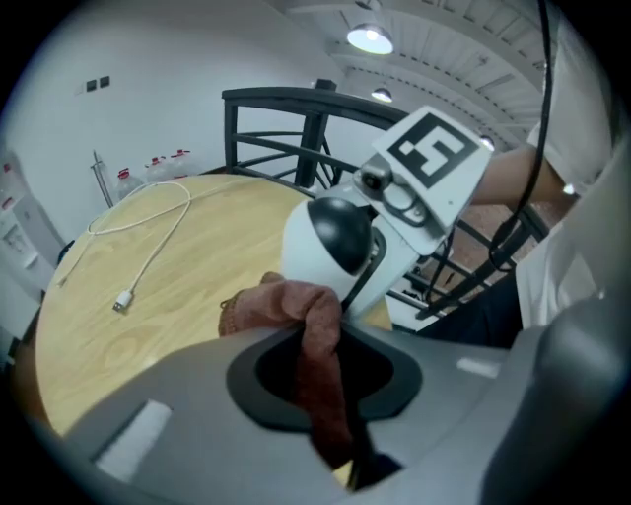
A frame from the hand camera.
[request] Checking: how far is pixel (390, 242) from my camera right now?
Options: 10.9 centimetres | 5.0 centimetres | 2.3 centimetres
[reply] 10.9 centimetres
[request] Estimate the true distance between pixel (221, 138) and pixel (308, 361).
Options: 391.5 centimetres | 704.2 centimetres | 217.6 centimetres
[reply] 217.6 centimetres
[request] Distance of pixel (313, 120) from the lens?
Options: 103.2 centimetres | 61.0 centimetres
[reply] 103.2 centimetres
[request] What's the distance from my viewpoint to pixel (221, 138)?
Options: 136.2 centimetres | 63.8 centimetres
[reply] 136.2 centimetres
